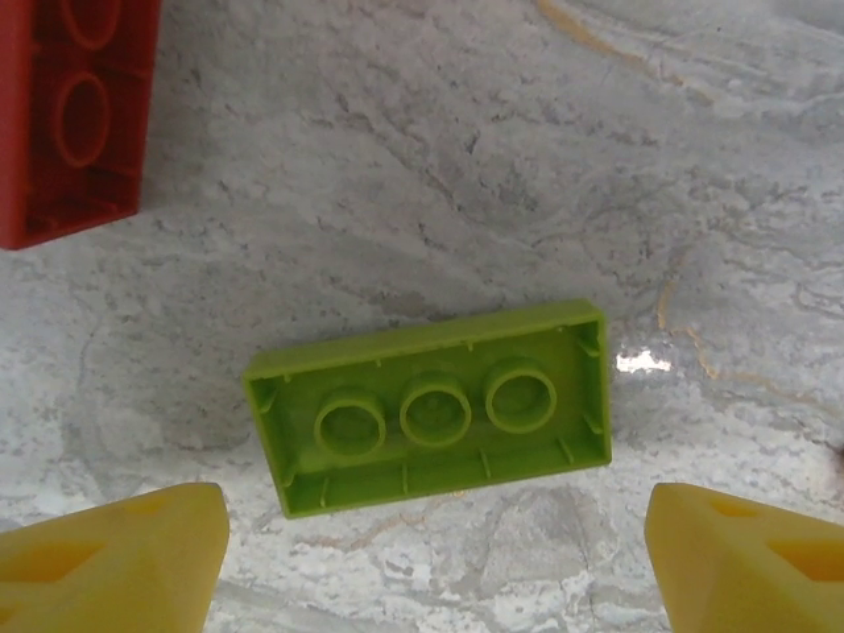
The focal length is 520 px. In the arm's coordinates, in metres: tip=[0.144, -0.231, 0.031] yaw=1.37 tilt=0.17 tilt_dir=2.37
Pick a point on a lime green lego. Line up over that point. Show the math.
Lime green lego: pixel (429, 406)
Spot straight below the gripper: (430, 474)
Offset right in the picture ≈ 0.000 m
Offset up in the picture ≈ 0.013 m
Picture right, in the arm's axes = (cos(yaw), sin(yaw)) = (cos(1.37), sin(1.37)) = (0.199, 0.980)
Picture up, in the arm's axes = (-sin(yaw), cos(yaw)) = (-0.980, 0.199)
Move = offset right * picture right + offset up * picture up = 0.000 * (0.199, 0.980) + 0.013 * (-0.980, 0.199) = (-0.013, 0.003) m
Goal = tip + move = (0.144, -0.231) + (-0.013, 0.003) = (0.131, -0.228) m
Length of the move = sqrt((-0.013)^2 + 0.003^2) = 0.013 m
Lined up before moving (within 0.02 m)? 0.013 < 0.02, so yes
